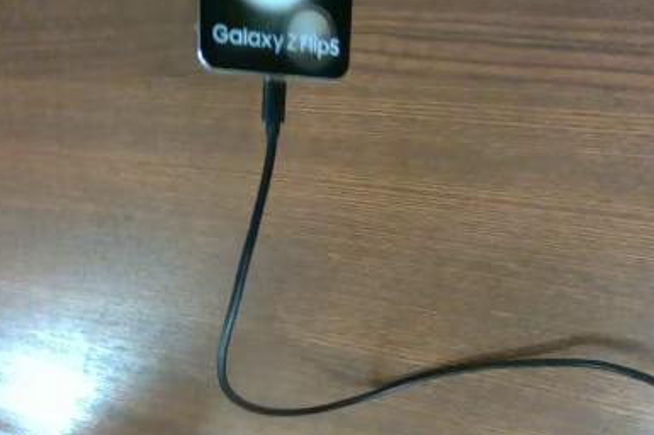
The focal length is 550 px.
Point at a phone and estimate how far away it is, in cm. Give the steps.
Pixel: (272, 7)
Endpoints: (199, 22), (350, 22)
Span in the image = 350 − 199 = 151 px
Physical span ≈ 6.7 cm
Distance from the camera = focal length × physical span / span in the image = 550 × 6.7 / 151 = 24.4 cm
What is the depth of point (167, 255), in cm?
39.3
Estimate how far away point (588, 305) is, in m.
0.306
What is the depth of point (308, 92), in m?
0.354
